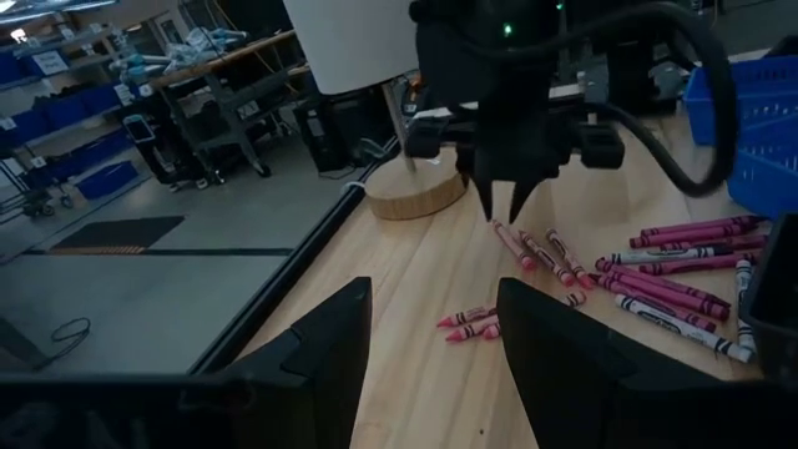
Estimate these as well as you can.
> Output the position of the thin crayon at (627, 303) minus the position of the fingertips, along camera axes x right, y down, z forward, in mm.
(157, 37, 186)
